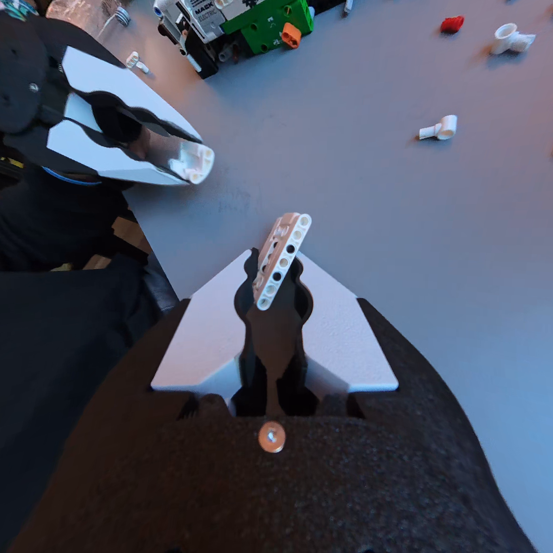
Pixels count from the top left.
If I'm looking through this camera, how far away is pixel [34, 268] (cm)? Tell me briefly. Roughly 33.8 centimetres from the viewpoint.
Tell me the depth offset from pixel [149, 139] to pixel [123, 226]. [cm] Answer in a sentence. Pixel [123, 226] is 86.0 centimetres farther back.
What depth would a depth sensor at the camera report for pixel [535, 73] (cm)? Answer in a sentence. It's 11.0 centimetres away.
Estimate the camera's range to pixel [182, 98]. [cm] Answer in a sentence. It's roughly 26.4 centimetres from the lens.
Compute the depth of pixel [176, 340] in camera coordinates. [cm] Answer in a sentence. I'd say 7.7 centimetres.
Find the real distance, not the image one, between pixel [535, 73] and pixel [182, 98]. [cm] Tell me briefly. ~29.6 centimetres
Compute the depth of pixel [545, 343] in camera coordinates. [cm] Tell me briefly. Maybe 9.3 centimetres.
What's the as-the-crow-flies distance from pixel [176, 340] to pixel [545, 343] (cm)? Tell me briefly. About 14.2 centimetres, straight-line.
